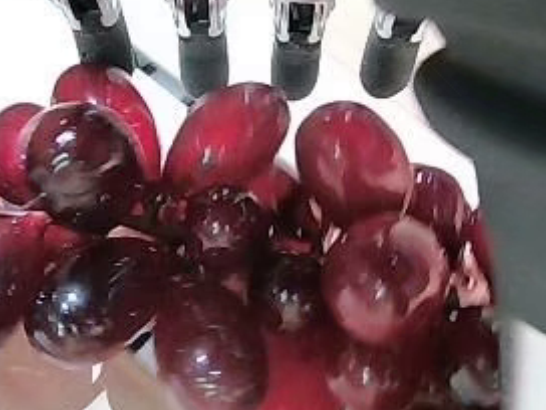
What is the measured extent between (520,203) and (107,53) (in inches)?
4.74

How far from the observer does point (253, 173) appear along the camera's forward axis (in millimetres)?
131

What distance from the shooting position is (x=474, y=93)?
5.9cm

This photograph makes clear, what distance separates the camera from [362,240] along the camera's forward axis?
11.3cm

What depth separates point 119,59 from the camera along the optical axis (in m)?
0.16

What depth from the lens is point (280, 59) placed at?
0.17 m

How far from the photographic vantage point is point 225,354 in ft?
0.35

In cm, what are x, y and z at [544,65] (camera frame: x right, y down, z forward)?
(2.1, -1.1, 5.1)

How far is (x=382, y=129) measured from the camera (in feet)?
0.42

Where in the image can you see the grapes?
(175, 252)

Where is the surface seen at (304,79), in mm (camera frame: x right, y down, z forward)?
(8, -34, 172)

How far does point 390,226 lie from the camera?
114 mm
